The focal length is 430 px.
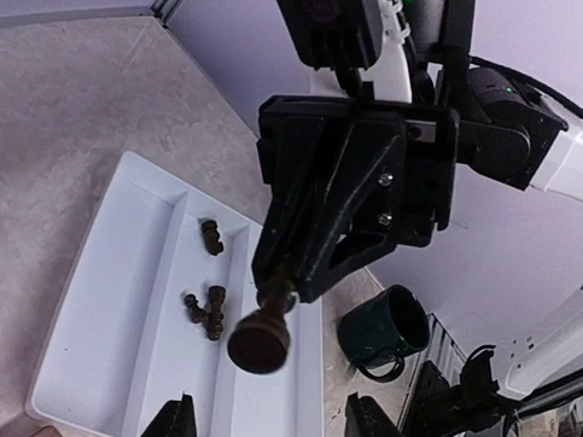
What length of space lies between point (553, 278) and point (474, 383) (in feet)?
0.813

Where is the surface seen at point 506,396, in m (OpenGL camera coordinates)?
(0.261, -0.215, -0.442)

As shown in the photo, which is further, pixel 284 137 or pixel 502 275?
pixel 502 275

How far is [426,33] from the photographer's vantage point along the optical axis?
23.1 cm

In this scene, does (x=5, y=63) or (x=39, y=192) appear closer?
(x=39, y=192)

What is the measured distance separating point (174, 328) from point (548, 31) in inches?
23.10

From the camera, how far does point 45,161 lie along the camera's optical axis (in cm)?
36.4

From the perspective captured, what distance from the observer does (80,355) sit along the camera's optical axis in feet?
0.967

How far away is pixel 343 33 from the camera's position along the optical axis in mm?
152

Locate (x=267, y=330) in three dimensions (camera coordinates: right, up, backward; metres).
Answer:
(-0.006, -0.030, -0.113)

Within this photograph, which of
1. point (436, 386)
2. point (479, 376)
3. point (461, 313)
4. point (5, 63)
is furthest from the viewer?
point (461, 313)

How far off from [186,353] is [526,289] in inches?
22.01

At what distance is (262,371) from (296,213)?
6.3cm

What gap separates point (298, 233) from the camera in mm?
155

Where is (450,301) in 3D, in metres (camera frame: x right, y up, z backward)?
(0.281, -0.146, -0.708)

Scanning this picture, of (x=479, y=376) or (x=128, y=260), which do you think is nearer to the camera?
(x=128, y=260)

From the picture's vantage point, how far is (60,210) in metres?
0.351

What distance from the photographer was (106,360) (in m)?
0.309

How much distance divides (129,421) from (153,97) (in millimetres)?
403

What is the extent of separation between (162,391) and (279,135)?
0.250 m

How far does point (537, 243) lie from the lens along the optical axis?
0.602m

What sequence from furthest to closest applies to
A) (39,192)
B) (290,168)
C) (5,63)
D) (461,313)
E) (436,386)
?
1. (461,313)
2. (436,386)
3. (5,63)
4. (39,192)
5. (290,168)

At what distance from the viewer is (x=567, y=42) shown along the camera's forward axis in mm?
464
